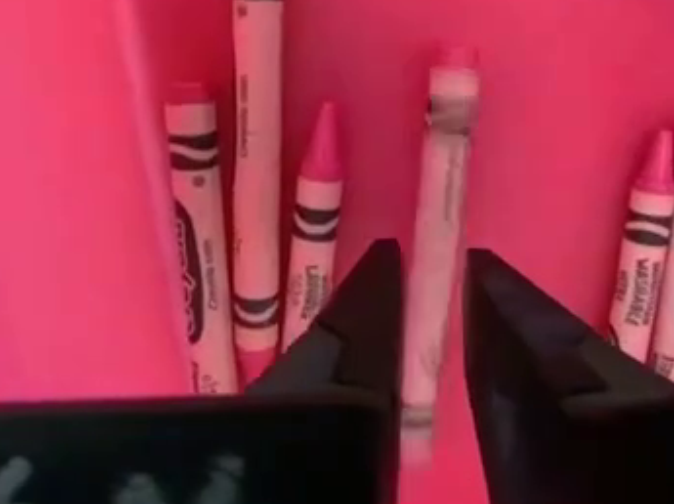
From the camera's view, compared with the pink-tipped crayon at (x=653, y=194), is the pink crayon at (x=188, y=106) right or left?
left

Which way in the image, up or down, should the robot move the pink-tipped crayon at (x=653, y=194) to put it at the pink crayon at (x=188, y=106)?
up

